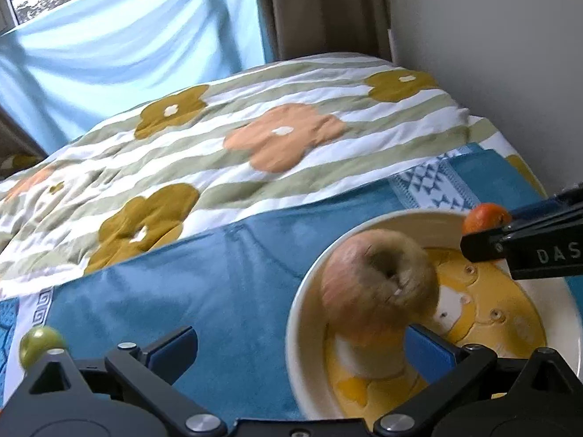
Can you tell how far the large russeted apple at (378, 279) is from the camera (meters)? roughly 0.173 meters
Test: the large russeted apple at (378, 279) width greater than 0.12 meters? no
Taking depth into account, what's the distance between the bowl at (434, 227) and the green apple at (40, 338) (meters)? roughly 0.342 meters
